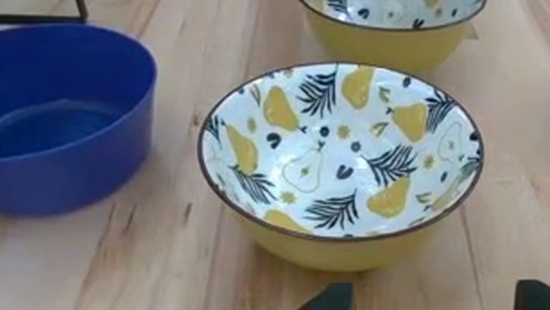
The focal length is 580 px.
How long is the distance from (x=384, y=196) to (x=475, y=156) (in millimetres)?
61

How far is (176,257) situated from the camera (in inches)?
11.15

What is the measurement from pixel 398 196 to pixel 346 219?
0.029m

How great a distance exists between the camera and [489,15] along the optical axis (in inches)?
18.36

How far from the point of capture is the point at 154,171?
1.092 ft

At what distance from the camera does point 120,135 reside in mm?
299

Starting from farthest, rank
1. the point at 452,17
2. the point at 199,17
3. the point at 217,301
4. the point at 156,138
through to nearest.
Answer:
the point at 199,17
the point at 452,17
the point at 156,138
the point at 217,301

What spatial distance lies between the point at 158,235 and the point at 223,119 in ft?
0.220

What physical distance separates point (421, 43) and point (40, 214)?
231 mm

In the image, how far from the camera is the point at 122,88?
1.172ft

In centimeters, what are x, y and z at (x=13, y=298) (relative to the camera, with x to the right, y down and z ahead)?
(-11.1, 6.3, 27.1)

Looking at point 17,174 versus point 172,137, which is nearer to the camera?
point 17,174

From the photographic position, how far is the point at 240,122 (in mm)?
286

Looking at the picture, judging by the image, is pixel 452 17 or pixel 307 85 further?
pixel 452 17

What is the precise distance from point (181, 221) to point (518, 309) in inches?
8.80

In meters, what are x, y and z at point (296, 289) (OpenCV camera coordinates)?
(0.010, 0.061, 0.263)

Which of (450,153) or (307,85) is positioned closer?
(450,153)

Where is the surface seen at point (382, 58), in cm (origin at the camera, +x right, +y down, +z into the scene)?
(6.9, -6.1, 36.9)

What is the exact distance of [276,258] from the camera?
0.277 meters

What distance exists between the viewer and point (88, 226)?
0.995 ft

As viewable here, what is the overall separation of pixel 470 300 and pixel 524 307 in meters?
0.168

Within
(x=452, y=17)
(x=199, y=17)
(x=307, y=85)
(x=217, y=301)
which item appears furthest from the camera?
(x=199, y=17)

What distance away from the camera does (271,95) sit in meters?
0.299
